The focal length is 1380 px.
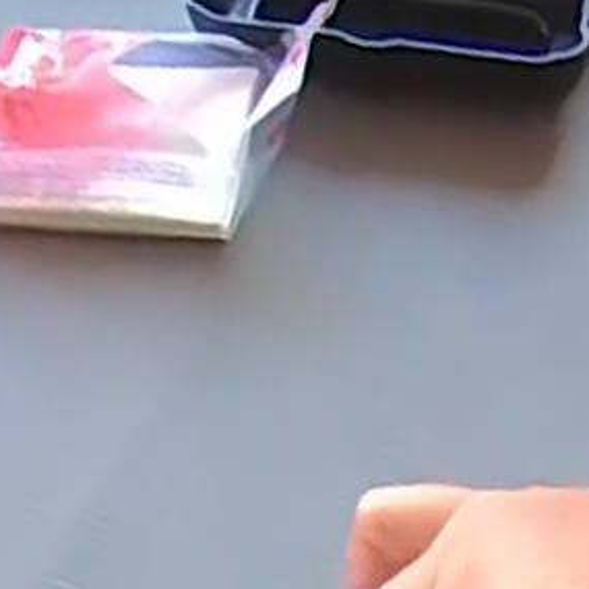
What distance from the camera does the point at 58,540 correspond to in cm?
31.2

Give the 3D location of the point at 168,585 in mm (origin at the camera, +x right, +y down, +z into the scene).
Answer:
(-27, 63, 304)

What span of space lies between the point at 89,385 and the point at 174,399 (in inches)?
0.85

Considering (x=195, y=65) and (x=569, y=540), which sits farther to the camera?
(x=195, y=65)

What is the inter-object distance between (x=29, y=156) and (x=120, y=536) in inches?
4.11

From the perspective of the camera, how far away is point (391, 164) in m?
0.368

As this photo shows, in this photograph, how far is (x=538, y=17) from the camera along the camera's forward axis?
38.4 cm

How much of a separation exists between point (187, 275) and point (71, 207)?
3.6 cm

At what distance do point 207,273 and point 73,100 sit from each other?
5.6 cm

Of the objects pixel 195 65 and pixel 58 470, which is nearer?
pixel 58 470

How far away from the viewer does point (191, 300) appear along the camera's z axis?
349 mm

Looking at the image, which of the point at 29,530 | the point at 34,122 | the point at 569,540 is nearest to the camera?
the point at 569,540

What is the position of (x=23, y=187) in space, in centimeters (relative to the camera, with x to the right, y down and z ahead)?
(-7.0, -2.8, 36.1)

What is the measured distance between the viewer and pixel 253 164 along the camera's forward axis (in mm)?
356

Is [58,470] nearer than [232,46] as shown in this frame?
Yes

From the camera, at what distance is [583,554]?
0.227m

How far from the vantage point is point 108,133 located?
352 millimetres

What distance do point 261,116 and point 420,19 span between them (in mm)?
70

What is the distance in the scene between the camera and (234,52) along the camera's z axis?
0.373m

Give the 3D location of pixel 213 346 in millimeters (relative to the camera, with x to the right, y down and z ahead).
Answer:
(-20, 13, 342)

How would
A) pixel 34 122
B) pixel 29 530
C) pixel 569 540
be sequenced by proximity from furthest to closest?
pixel 34 122, pixel 29 530, pixel 569 540

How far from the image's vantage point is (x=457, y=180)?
364 mm

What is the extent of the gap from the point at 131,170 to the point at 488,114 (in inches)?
3.84
